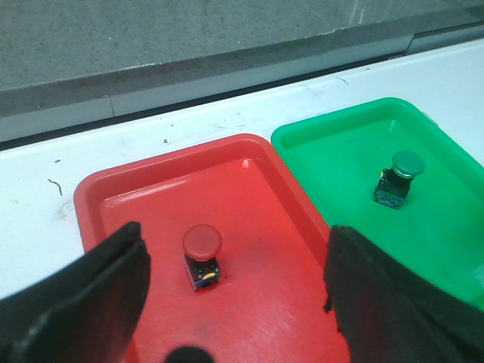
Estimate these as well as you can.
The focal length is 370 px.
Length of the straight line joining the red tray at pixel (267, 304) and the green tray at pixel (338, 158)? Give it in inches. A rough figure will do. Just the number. 10
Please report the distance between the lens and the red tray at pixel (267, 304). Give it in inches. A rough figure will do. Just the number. 16
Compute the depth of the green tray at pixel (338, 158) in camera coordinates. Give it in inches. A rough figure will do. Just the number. 22
